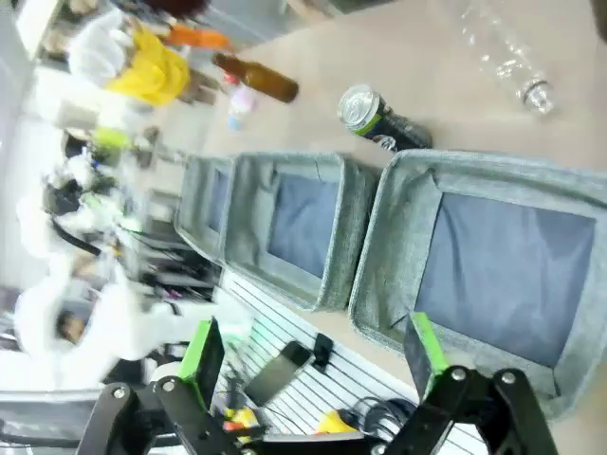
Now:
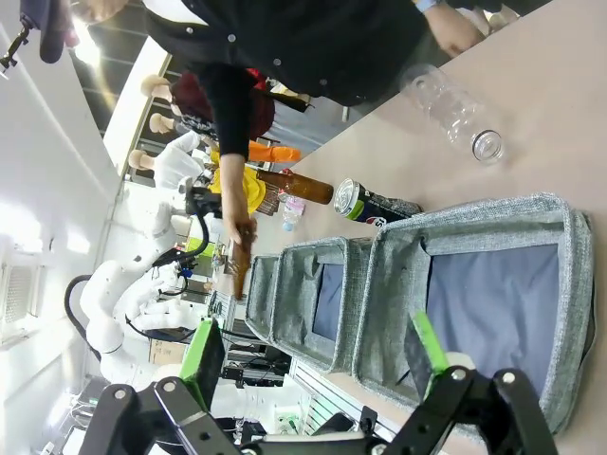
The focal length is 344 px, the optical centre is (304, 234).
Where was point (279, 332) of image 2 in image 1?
[230, 252]
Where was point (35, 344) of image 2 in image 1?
out of view
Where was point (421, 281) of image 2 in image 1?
[427, 218]
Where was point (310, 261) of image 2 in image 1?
[268, 169]
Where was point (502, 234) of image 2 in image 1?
[535, 191]
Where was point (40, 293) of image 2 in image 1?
out of view
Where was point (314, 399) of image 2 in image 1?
[254, 319]
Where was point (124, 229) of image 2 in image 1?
[32, 120]
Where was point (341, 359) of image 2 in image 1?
[327, 297]
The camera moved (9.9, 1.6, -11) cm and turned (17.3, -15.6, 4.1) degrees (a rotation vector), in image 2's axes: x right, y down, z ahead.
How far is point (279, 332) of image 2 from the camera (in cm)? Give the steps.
In image 1: (230, 252)
Lens distortion: small
Without the rotation = (230, 252) rotated by (-17.3, 15.6, -4.1) degrees = (329, 362)
Shift in x = 329 − 279 = 50 px
Pixels from centre = 329 − 304 = 25 px
Depth = (focal length × move right − pixels from centre × move ahead) ÷ shift = (344 × 9.9 − 25 × (-11)) ÷ 50 = (3405.6 − (-275)) ÷ 50 = 3680.6 ÷ 50 = 73.6 cm
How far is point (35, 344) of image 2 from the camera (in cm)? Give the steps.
In image 1: out of view, so can't triangulate
Depth ≈ 260.4 cm
